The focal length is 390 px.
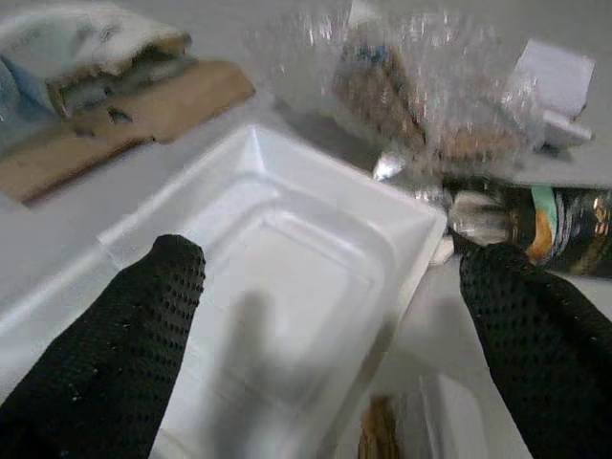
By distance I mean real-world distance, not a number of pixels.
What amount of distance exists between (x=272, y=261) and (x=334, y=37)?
10.3 centimetres

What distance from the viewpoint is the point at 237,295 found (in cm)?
16.3

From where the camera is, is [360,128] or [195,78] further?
[195,78]

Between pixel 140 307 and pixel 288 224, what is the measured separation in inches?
4.74

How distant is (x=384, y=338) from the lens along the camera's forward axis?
0.410ft

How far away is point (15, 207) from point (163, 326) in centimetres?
16.1

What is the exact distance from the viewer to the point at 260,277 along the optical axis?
0.169 meters

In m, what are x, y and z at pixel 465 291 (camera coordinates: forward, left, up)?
(0.100, -0.041, -0.017)

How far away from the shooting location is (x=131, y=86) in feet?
0.824

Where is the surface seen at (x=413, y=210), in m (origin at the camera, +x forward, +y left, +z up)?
(0.158, -0.043, 0.007)

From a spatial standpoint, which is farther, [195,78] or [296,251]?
[195,78]

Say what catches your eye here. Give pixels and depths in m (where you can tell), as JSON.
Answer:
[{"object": "crumpled clear plastic bag", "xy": [430, 86]}, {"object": "white plastic tray", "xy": [288, 276], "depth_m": 0.170}]

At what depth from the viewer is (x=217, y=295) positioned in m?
0.163

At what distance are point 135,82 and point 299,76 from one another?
0.125m

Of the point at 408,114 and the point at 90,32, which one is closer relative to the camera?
the point at 408,114

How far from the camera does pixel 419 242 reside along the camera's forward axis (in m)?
0.153

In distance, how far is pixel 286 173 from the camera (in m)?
0.178

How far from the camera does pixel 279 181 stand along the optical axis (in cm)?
18.1
